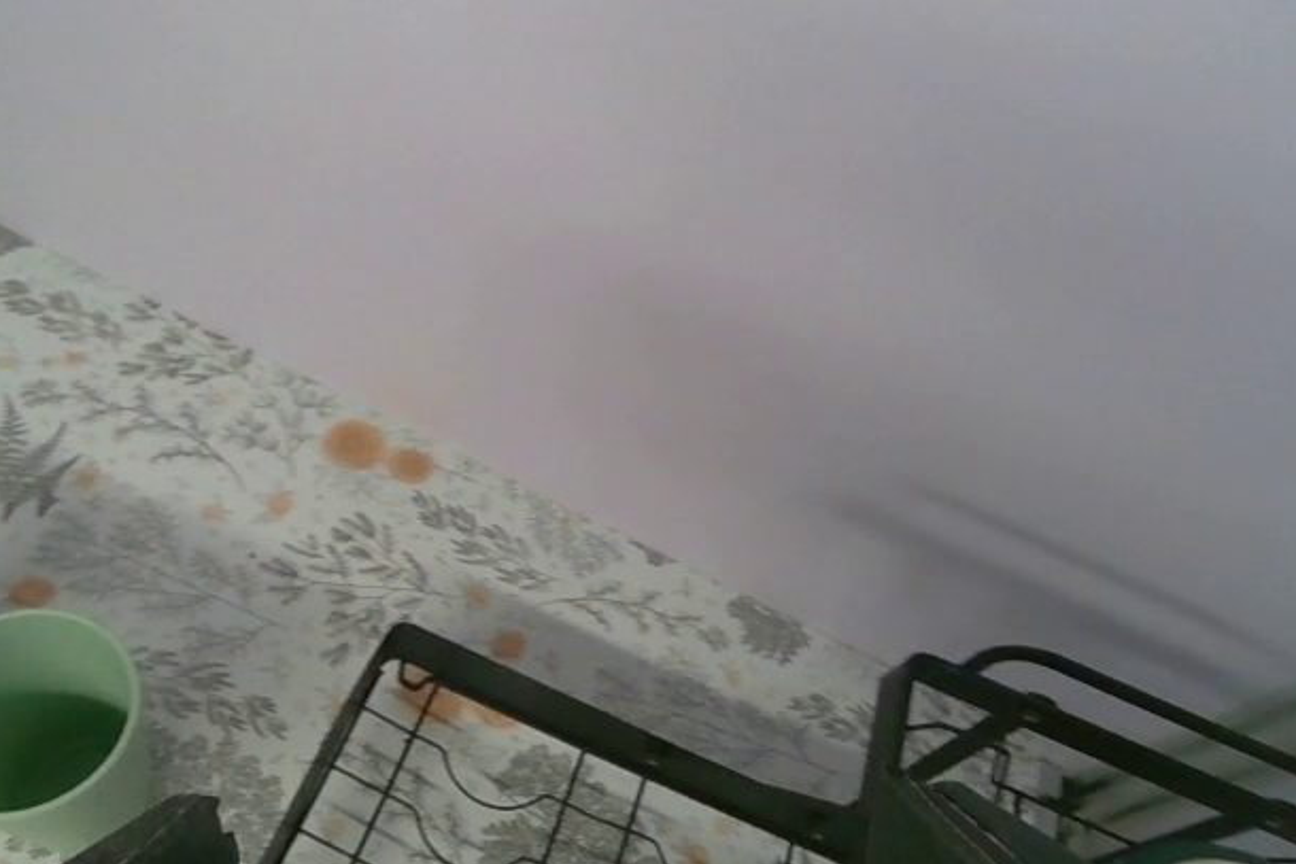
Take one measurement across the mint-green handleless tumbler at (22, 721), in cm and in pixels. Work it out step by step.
Physical size ≈ 9.2 cm
Edges: (16, 612), (29, 839)
Size in pixels = sqrt((29 - 16)^2 + (839 - 612)^2) = 227 px
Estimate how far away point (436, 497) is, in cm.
60.6
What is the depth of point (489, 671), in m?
0.478
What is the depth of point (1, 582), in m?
0.514
